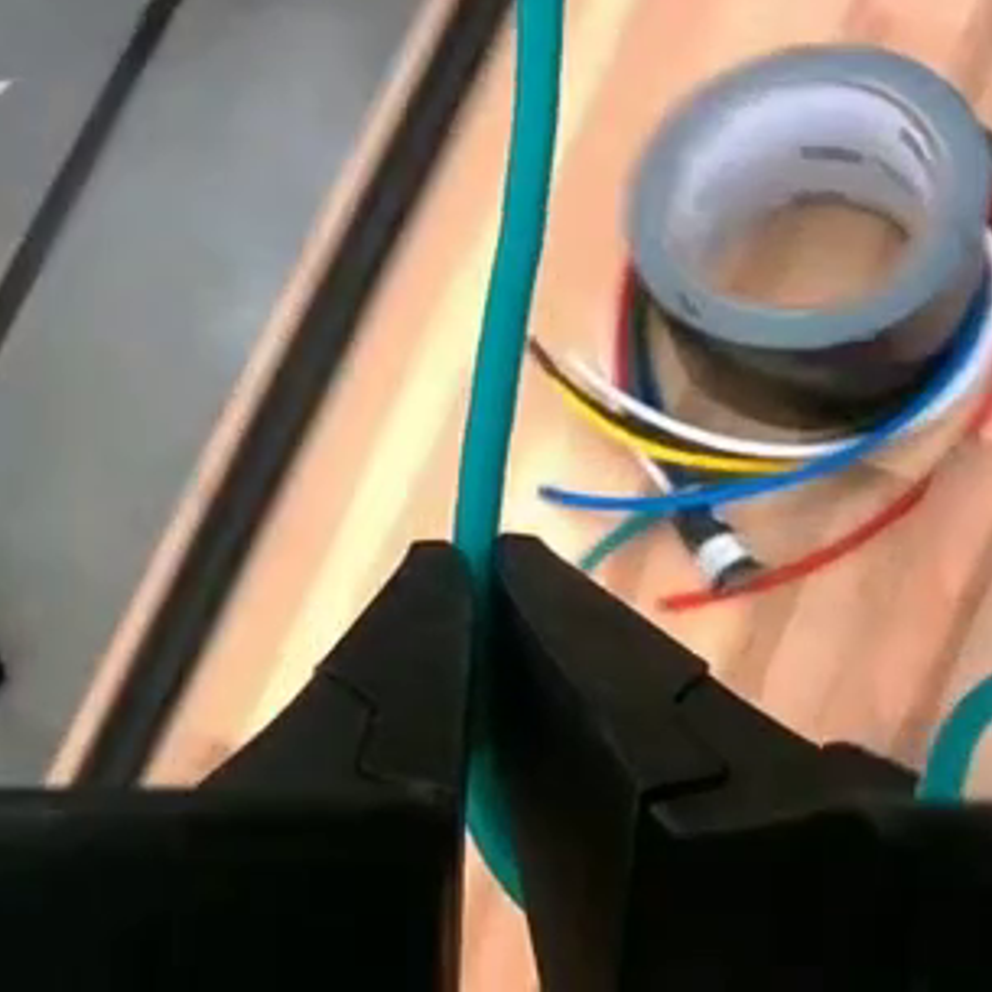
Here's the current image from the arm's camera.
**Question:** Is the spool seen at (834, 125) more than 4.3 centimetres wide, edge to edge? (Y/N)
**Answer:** Y

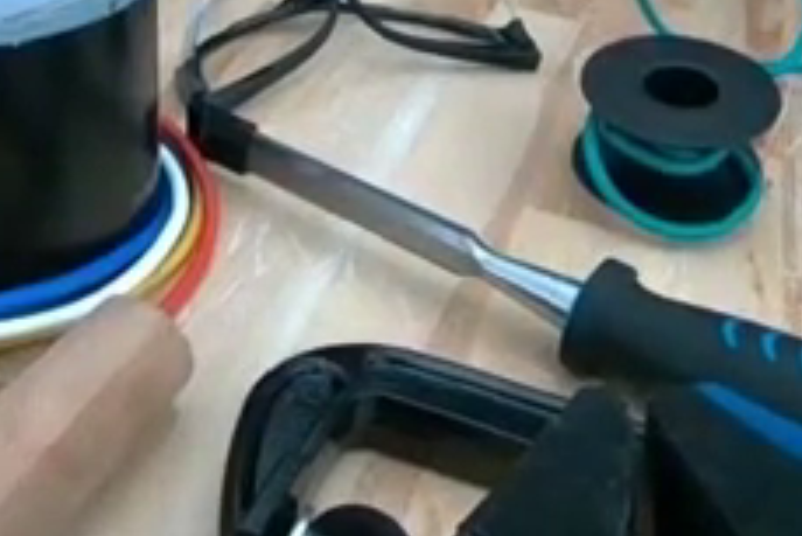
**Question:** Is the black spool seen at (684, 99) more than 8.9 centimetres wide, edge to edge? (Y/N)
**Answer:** N

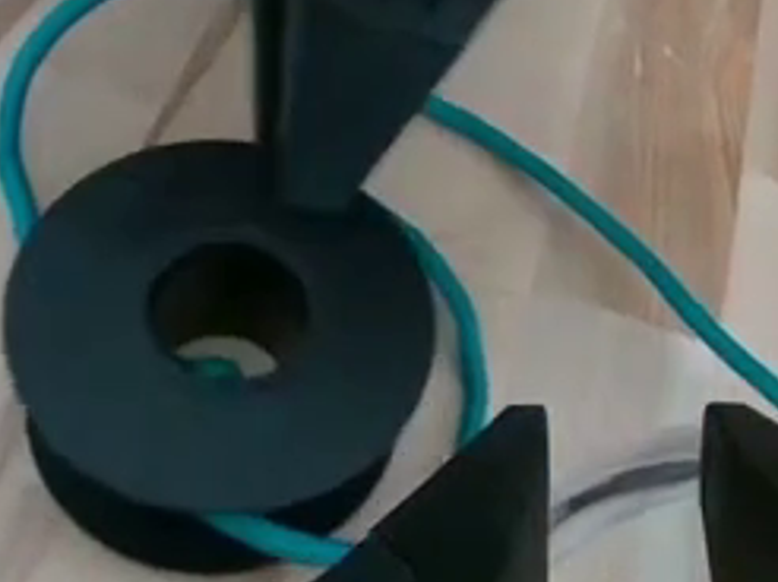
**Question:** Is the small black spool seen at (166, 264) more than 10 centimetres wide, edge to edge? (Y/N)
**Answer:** N

